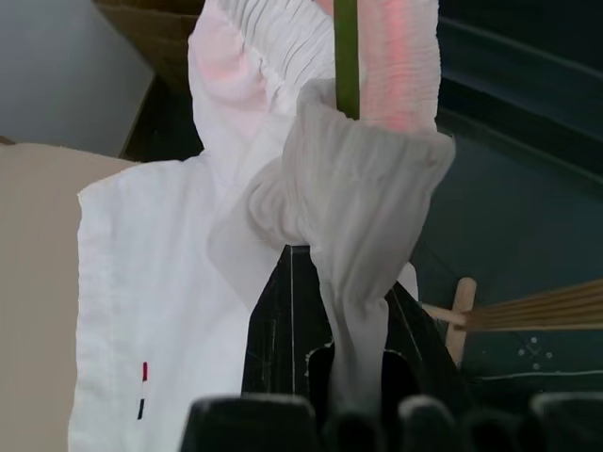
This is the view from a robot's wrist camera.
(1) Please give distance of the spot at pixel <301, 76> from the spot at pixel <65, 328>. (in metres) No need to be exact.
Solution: 0.31 metres
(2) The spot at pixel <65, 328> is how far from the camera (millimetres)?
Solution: It's roughly 315 millimetres from the lens.
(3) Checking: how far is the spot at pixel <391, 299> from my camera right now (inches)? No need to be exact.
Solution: Roughly 3 inches.
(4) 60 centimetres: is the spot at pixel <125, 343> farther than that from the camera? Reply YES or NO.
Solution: NO.
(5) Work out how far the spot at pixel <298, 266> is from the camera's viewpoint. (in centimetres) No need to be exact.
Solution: Approximately 7 centimetres.
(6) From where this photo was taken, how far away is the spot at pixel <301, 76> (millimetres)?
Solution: It's roughly 126 millimetres from the lens.
